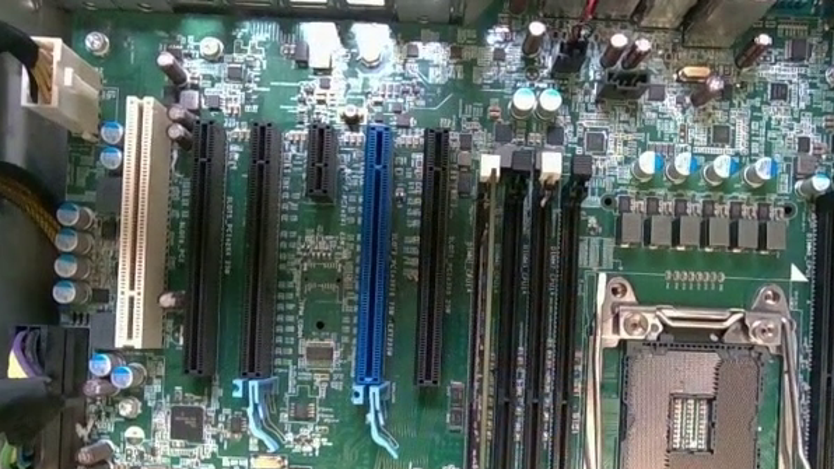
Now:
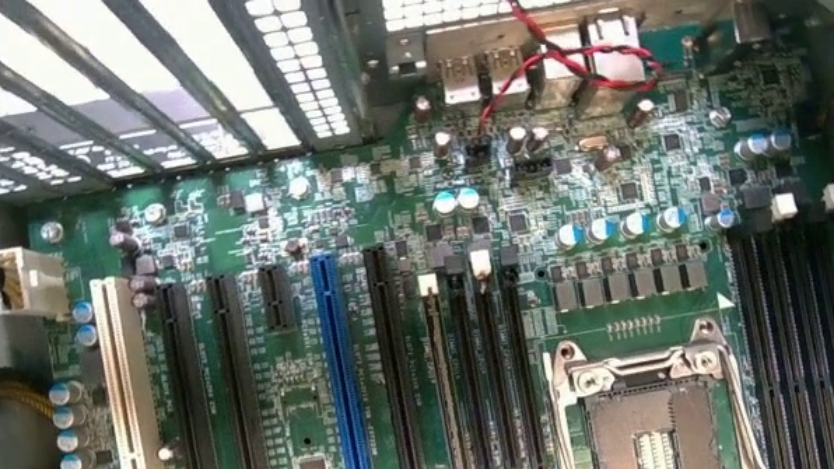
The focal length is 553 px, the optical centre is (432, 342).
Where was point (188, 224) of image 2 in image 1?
[244, 67]
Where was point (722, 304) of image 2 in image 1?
[795, 277]
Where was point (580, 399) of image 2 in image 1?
[621, 342]
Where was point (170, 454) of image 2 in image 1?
[171, 301]
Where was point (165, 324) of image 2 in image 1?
[198, 162]
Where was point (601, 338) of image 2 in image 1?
[657, 283]
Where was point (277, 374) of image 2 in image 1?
[304, 247]
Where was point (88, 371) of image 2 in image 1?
[104, 199]
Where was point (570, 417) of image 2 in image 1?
[606, 361]
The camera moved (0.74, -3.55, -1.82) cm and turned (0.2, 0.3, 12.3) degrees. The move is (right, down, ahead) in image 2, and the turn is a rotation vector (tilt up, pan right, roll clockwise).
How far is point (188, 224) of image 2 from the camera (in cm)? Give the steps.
Match in image 1: (244, 67)
Lens distortion: small
Corrected for the turn = (244, 67) rotated by (-0.2, -0.3, -12.3) degrees = (187, 115)
Parallax in y = 115 - 224 = -109 px
Pixels from centre = 115 - 342 = -227 px
Depth = (focal length * move down - pixels from centre * move ahead) / parallax = (553 * (-3.55) - (-227) * (-1.82)) / (-109) = (-1963.15 - 413.14) / (-109) = -2376.29 / (-109) = 21.8 cm
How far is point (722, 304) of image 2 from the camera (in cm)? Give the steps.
Match in image 1: (795, 277)
Lens distortion: small
Corrected for the turn = (795, 277) rotated by (-0.2, -0.3, -12.3) degrees = (769, 204)
Parallax in y = 204 - 304 = -100 px
Pixels from centre = 204 - 342 = -138 px
Depth = (focal length * move down - pixels from centre * move ahead) / parallax = (553 * (-3.55) - (-138) * (-1.82)) / (-100) = (-1963.15 - 251.16) / (-100) = -2214.31 / (-100) = 22.1 cm
